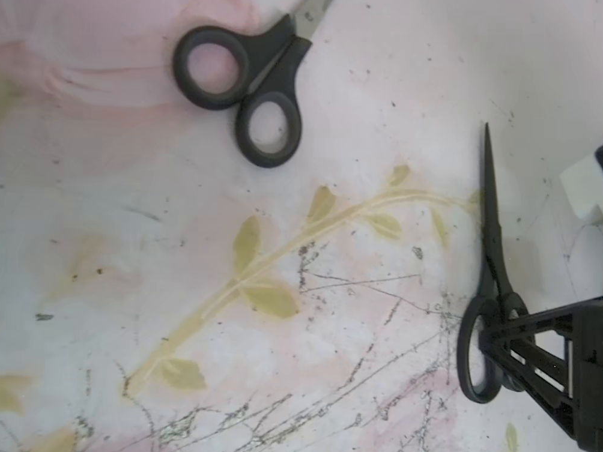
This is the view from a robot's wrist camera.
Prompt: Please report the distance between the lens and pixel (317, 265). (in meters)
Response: 0.208 m

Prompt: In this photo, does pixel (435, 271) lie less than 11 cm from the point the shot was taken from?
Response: No

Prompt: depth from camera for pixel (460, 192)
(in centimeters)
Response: 26.1 cm

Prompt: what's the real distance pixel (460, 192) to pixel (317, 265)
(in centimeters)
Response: 11.7 cm

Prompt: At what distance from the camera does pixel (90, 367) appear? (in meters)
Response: 0.161 m

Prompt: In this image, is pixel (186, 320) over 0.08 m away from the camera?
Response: Yes

